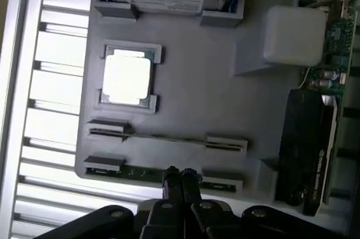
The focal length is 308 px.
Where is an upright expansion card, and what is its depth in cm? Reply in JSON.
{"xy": [313, 140], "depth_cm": 21.7}
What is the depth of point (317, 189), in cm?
21.5
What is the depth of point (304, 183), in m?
0.223
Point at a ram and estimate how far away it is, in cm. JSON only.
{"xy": [132, 172], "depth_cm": 28.4}
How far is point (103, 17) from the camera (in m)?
0.297
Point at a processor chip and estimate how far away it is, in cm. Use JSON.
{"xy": [129, 78], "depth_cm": 28.1}
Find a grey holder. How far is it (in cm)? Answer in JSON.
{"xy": [220, 86], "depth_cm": 28.9}
